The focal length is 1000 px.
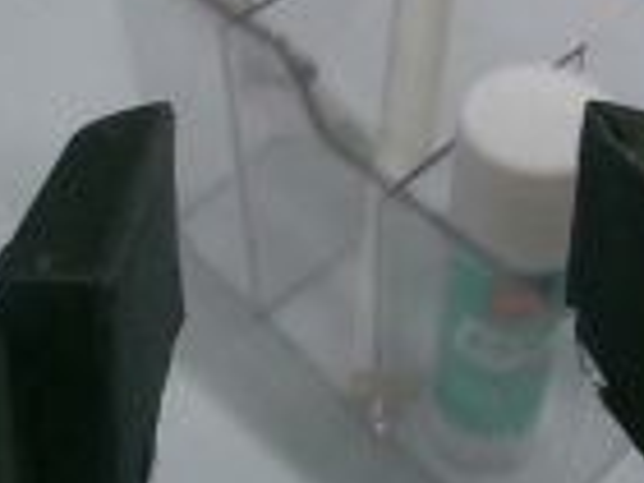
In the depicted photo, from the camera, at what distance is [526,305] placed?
15.9 centimetres

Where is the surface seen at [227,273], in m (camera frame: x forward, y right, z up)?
(0.260, -0.025, -0.008)

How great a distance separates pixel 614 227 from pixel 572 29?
0.12m

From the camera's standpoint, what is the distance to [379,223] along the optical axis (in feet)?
0.58

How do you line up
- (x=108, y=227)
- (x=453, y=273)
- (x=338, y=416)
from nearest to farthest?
1. (x=108, y=227)
2. (x=453, y=273)
3. (x=338, y=416)

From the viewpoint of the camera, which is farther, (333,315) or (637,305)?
(333,315)

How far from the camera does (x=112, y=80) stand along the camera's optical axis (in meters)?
0.32

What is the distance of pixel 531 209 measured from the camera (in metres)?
0.16

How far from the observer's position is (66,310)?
0.234 feet

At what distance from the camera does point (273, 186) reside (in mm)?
204

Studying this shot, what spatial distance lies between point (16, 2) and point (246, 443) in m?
0.19

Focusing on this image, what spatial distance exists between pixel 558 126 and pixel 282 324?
4.23 inches

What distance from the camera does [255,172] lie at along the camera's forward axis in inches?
8.23

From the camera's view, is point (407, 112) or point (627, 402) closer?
point (627, 402)

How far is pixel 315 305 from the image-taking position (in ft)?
0.74

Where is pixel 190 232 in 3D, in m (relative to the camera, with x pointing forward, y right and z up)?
(0.264, -0.035, 0.003)

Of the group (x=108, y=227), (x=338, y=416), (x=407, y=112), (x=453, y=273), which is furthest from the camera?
(x=338, y=416)

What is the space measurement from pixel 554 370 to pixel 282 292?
0.278 ft

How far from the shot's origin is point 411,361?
201 millimetres

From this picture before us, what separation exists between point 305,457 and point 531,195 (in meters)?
0.10

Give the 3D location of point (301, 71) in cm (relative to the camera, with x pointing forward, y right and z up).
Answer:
(17.1, -0.4, 3.0)

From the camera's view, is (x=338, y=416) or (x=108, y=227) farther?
(x=338, y=416)

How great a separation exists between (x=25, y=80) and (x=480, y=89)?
0.651 ft
